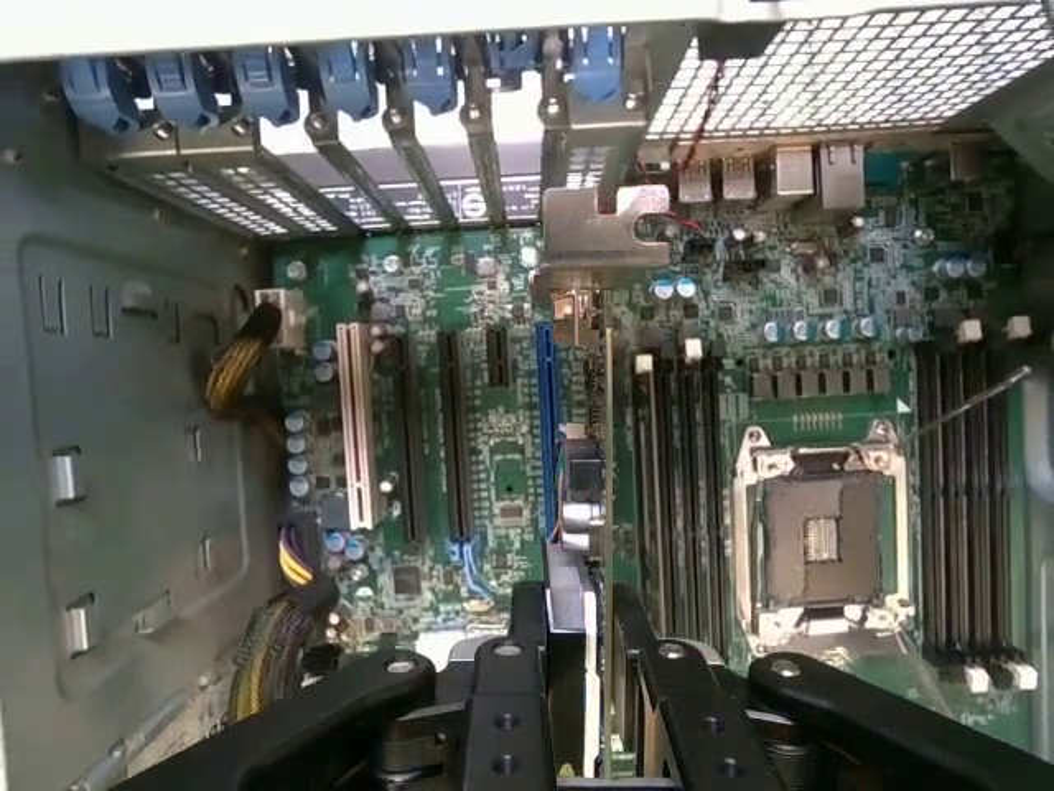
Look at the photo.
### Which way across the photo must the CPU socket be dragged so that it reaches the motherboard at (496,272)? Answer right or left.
left

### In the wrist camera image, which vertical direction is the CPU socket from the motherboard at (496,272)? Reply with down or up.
down

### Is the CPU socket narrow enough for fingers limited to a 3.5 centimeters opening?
no

